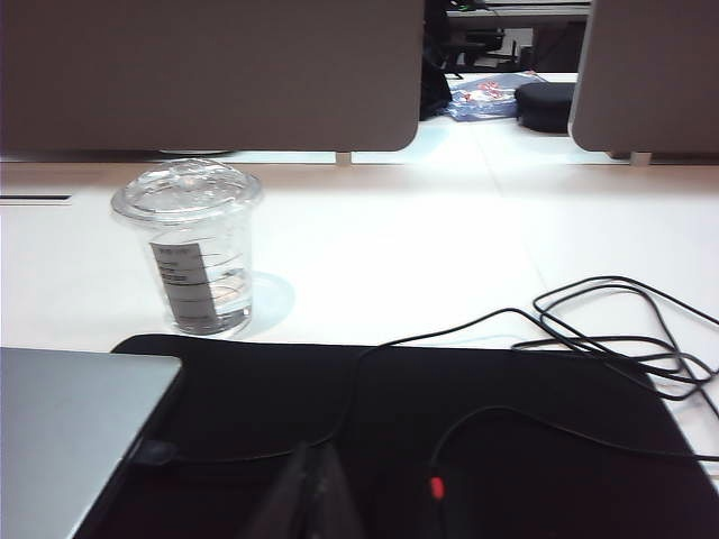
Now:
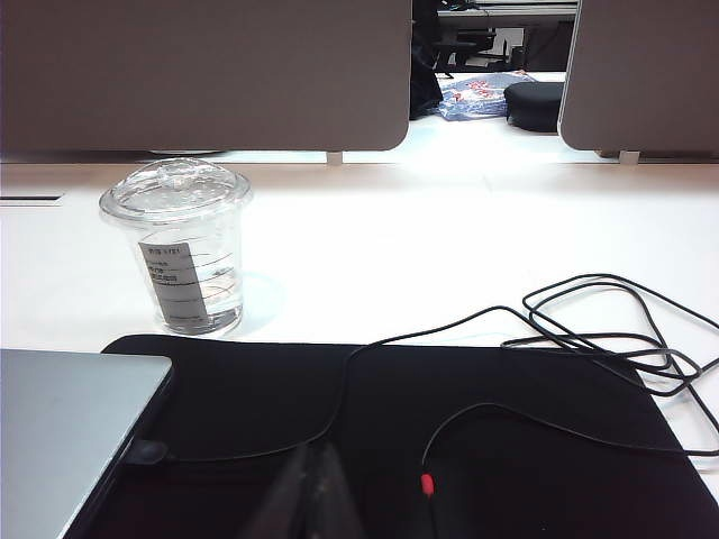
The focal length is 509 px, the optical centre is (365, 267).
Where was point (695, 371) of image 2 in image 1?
[708, 375]
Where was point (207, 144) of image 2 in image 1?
[216, 144]
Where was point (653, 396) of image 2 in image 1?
[664, 400]
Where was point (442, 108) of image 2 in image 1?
[451, 108]
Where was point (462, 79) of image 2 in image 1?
[471, 79]
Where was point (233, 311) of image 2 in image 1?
[242, 311]
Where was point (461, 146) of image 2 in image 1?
[470, 147]
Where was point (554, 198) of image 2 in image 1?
[564, 199]
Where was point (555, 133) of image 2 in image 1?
[566, 134]
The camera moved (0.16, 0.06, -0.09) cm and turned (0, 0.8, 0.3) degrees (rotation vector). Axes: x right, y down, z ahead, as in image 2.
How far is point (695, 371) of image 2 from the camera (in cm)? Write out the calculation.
Same point in image 1: (708, 375)
Lens distortion: small
Corrected for the turn = (708, 375) rotated by (0, -0.8, -0.3) degrees = (698, 372)
Parallax in x = 698 - 695 = 3 px, too small to triangulate
Depth by eye: about 33.5 cm
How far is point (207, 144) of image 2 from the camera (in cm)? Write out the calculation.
Same point in image 1: (216, 144)
Lens distortion: small
Corrected for the turn = (216, 144) rotated by (0, -0.8, -0.3) degrees = (208, 144)
Parallax in x = 208 - 207 = 1 px, too small to triangulate
Depth by eye: about 70.9 cm
